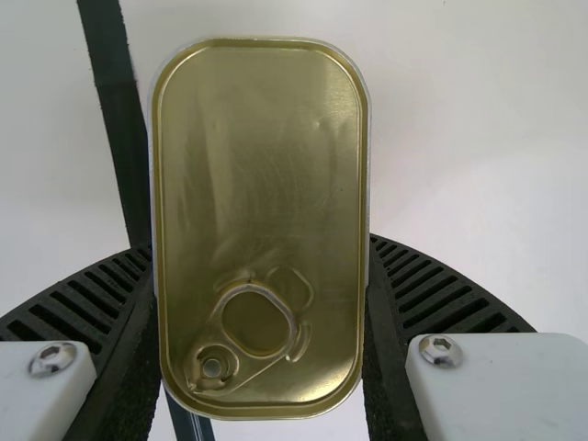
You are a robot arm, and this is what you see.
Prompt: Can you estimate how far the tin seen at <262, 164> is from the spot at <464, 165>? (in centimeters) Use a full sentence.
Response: The distance from the spot at <464, 165> to the tin seen at <262, 164> is 13.6 centimeters.

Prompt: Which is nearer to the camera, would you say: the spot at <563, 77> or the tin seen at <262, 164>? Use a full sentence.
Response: In the depth comparison of the spot at <563, 77> and the tin seen at <262, 164>, the closer one is the tin seen at <262, 164>.

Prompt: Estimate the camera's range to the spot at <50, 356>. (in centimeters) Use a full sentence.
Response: The z-distance from the camera to the spot at <50, 356> is 6.4 centimeters.

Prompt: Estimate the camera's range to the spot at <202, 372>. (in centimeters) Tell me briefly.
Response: The depth of the spot at <202, 372> is 8.9 centimeters.

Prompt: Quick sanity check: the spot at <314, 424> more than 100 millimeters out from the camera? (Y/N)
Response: Y

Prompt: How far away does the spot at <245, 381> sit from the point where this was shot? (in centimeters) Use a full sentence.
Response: The spot at <245, 381> appears at a camera distance of 9.0 centimeters.

